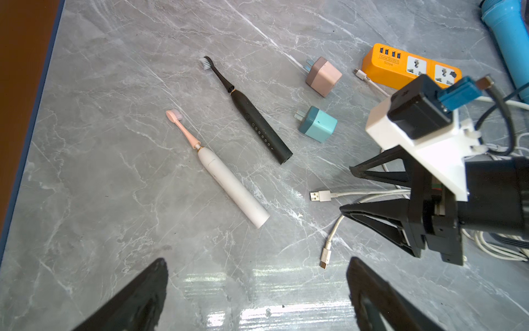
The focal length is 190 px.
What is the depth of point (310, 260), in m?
0.260
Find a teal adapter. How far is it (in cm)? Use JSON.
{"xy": [318, 123], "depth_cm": 26.9}
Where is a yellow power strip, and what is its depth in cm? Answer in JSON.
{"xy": [392, 67], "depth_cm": 31.7}
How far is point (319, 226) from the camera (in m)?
0.273
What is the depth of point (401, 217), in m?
0.163
